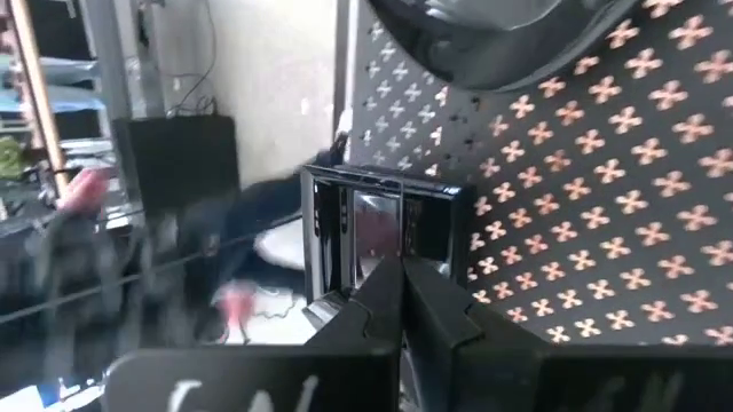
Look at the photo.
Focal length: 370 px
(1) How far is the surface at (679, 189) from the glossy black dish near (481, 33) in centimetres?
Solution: 7.6 centimetres
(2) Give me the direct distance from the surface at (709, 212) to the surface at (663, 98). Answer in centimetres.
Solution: 3.4 centimetres
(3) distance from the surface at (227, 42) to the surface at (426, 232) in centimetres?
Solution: 219.2 centimetres
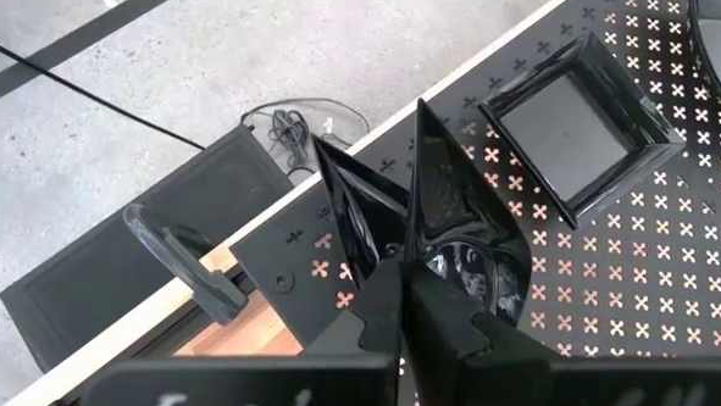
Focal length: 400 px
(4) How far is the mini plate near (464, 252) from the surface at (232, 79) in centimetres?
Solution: 125.1 centimetres
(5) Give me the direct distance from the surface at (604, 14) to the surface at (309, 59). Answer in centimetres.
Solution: 117.0 centimetres
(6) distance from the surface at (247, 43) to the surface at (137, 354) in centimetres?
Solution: 119.0 centimetres
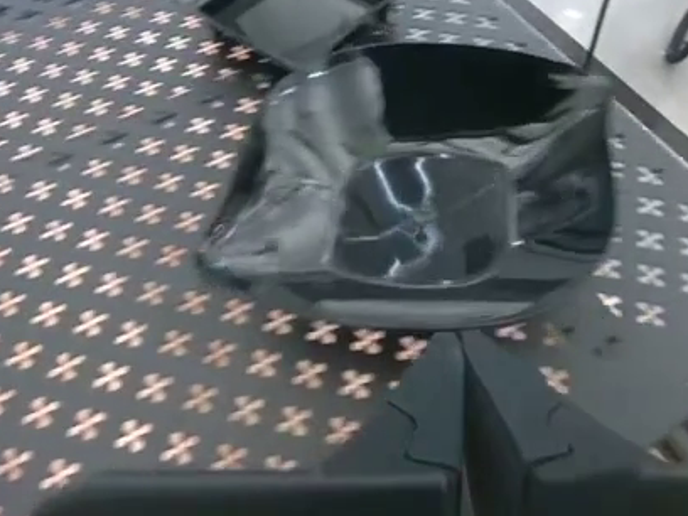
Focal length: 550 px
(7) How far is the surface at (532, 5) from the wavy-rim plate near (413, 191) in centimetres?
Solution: 183.6 centimetres
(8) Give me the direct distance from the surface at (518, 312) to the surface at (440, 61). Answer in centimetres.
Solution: 7.6 centimetres
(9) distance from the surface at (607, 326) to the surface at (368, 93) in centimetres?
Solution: 8.9 centimetres
